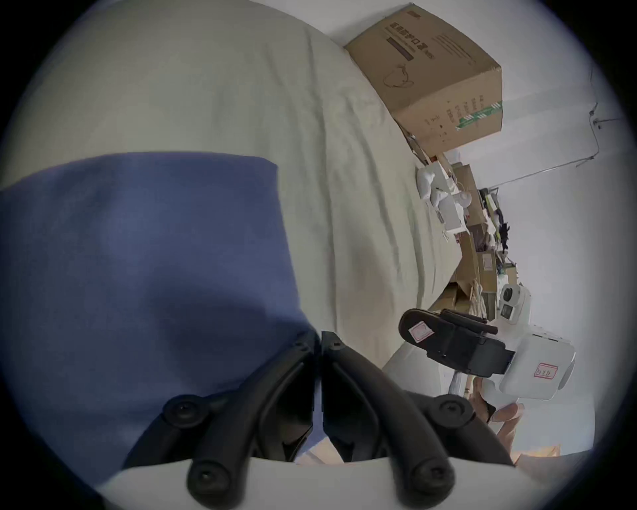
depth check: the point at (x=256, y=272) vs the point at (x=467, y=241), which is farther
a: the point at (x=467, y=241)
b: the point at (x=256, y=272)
a
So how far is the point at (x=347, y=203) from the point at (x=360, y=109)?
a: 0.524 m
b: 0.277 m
b
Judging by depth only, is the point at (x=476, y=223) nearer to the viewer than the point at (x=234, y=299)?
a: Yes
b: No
b
